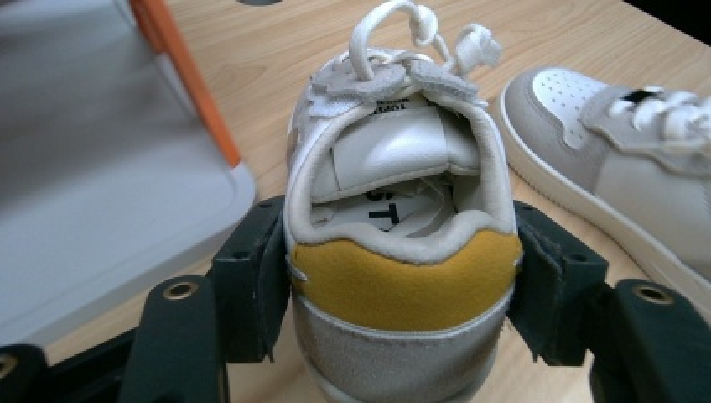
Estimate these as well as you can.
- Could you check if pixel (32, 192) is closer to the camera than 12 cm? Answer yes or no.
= No
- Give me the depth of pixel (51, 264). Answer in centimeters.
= 16
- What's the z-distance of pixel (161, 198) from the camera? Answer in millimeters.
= 176
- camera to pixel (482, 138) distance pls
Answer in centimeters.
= 8
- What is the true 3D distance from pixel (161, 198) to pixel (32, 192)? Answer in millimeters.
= 64
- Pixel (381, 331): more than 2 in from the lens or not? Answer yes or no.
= Yes
